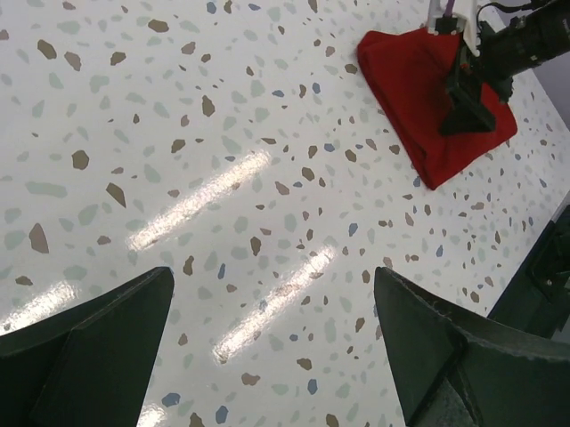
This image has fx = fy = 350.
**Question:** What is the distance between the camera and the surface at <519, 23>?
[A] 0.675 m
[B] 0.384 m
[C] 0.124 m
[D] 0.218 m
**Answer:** [B]

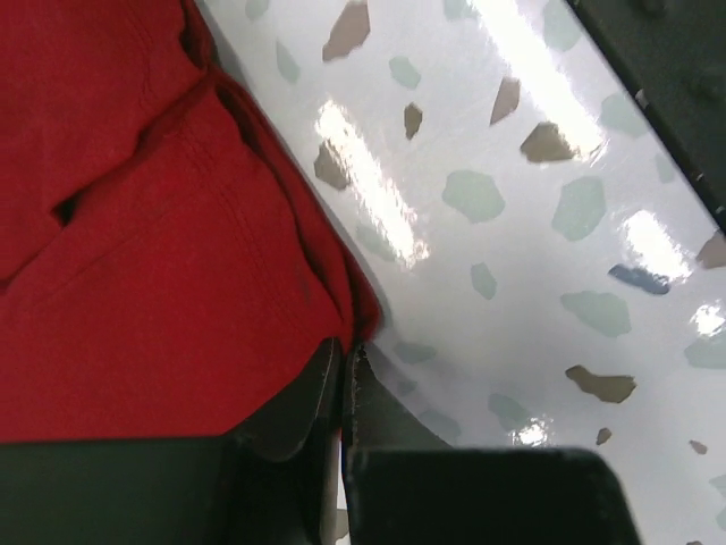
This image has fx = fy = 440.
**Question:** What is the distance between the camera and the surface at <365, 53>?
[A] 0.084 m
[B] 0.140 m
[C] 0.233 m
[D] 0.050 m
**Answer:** [B]

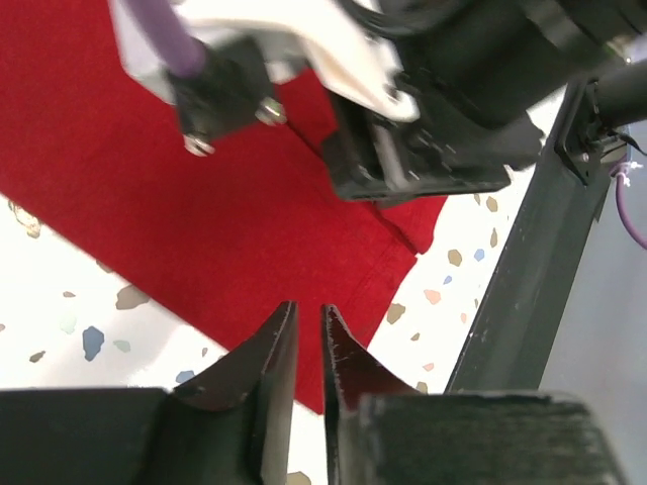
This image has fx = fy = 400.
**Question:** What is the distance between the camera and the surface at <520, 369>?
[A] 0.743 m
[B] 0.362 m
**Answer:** [B]

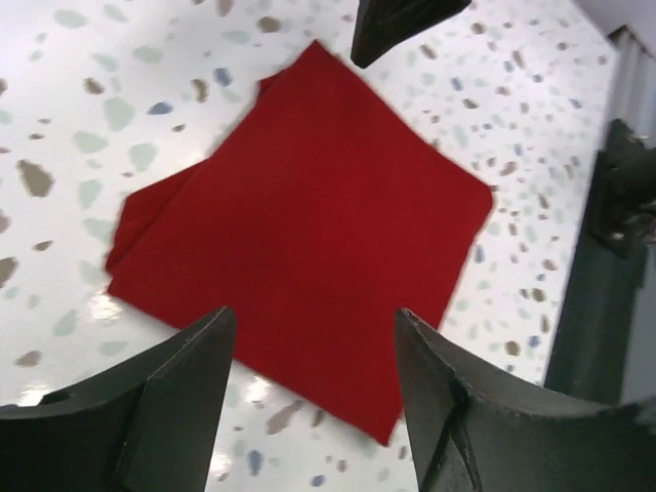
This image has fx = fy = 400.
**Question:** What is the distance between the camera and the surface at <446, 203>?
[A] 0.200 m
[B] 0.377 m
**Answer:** [B]

